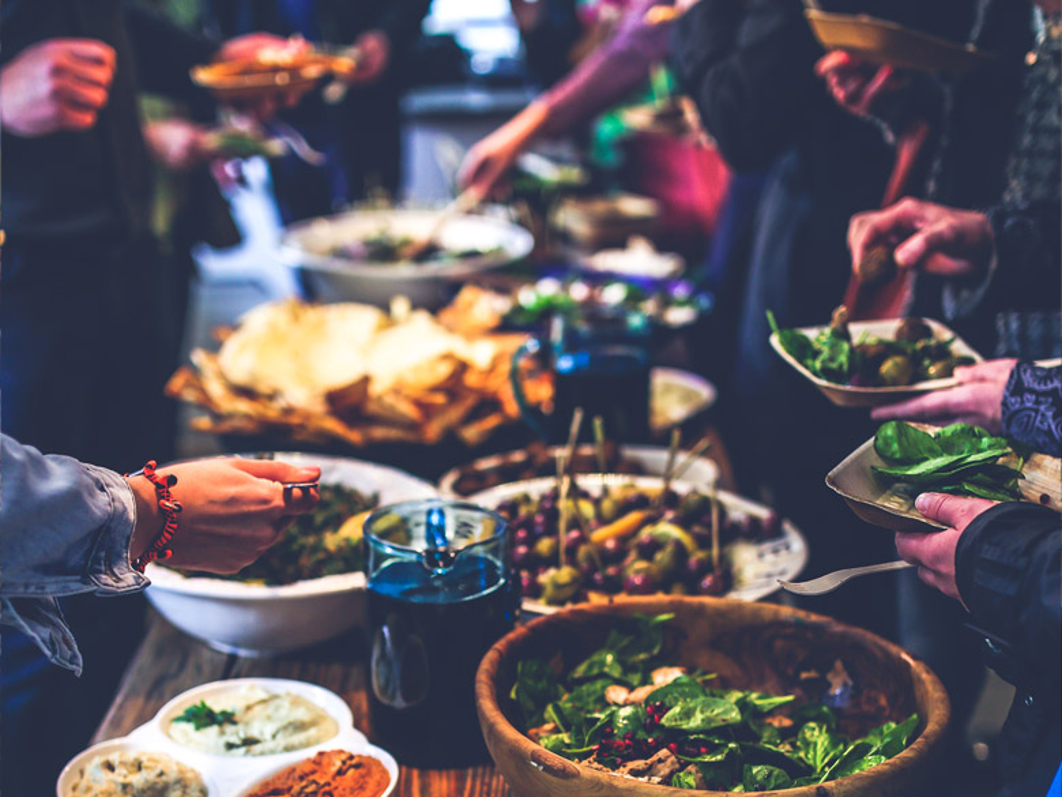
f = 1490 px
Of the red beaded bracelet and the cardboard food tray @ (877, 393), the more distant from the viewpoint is the cardboard food tray.
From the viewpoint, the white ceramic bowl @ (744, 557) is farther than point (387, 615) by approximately 21 cm.
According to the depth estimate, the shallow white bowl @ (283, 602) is 119 cm from the camera.
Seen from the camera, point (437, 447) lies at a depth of 156 cm.
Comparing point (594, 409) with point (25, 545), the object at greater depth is point (594, 409).
